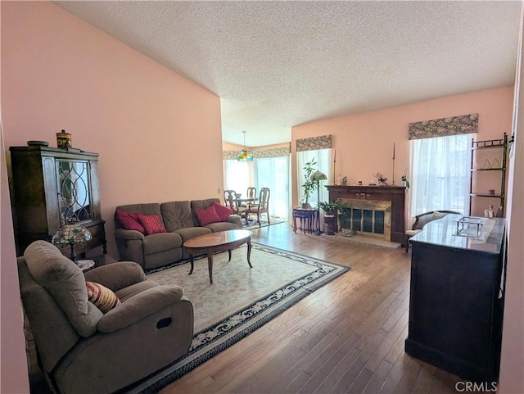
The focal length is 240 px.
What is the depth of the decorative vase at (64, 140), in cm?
270.7
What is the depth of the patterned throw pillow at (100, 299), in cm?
157.1
